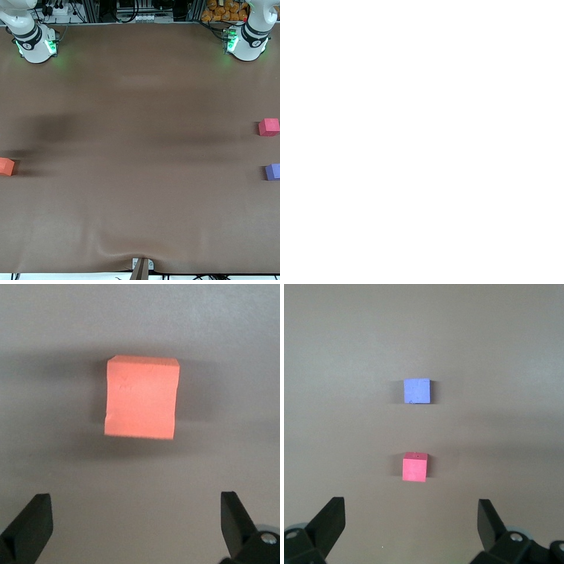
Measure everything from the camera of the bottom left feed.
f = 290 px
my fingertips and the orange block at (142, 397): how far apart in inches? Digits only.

3.9

